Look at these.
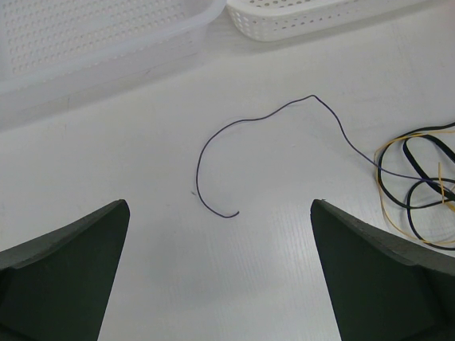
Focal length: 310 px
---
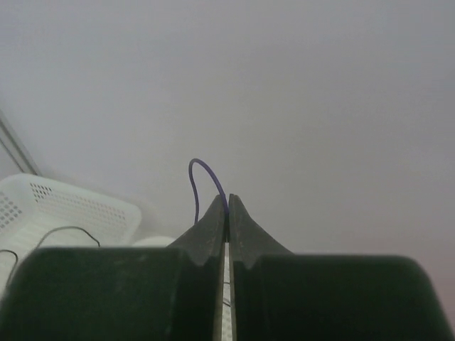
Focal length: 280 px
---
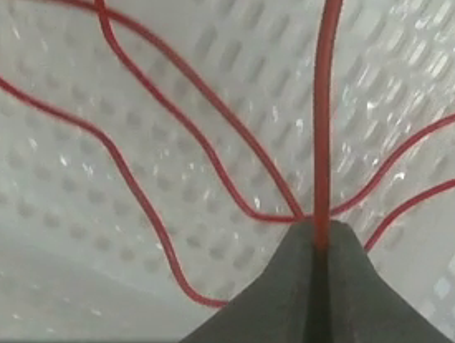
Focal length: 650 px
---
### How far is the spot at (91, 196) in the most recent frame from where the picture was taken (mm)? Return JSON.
{"value_mm": 236}

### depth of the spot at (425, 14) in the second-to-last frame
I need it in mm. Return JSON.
{"value_mm": 189}

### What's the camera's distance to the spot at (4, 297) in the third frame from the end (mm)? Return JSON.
{"value_mm": 65}

